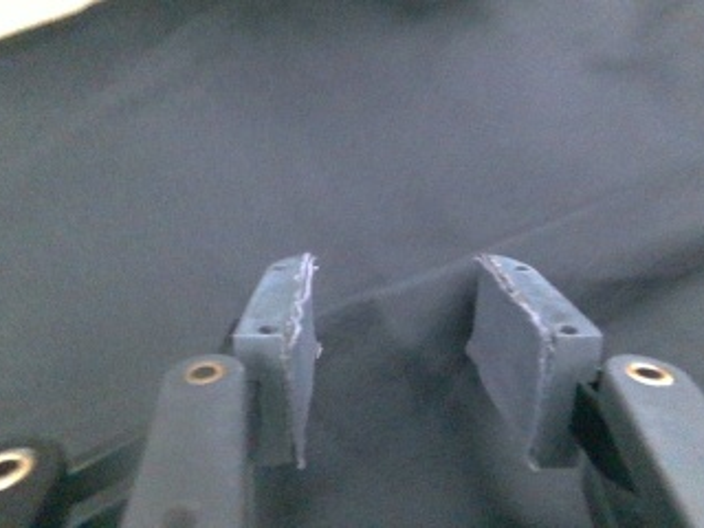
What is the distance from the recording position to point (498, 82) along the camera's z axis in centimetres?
16.9

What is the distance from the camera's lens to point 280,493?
0.340ft

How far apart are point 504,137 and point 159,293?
12.1 cm

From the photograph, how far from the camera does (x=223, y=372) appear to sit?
0.220 ft

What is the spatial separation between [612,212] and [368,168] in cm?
7.5

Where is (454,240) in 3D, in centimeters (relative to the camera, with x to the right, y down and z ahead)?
(3.0, -0.7, 14.0)

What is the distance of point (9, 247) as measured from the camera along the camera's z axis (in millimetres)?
149

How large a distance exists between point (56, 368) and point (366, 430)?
0.083 metres

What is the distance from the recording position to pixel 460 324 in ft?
0.411

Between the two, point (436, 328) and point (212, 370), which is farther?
point (436, 328)

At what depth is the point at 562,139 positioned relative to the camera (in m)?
0.160

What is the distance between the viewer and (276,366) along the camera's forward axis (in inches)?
2.83

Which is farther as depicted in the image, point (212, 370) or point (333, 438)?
point (333, 438)

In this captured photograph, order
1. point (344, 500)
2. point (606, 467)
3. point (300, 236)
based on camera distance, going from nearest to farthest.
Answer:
point (606, 467) < point (344, 500) < point (300, 236)

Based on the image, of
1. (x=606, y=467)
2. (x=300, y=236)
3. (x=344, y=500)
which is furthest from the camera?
(x=300, y=236)

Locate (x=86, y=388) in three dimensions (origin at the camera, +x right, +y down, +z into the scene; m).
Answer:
(-0.069, 0.032, 0.123)

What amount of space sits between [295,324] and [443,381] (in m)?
0.057

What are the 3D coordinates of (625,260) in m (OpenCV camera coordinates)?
(0.073, -0.001, 0.127)

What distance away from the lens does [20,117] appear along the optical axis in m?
0.174

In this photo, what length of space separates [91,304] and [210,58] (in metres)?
0.102

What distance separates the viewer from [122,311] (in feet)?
0.442

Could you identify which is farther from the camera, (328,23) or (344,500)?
(328,23)

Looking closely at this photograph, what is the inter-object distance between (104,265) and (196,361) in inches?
3.53
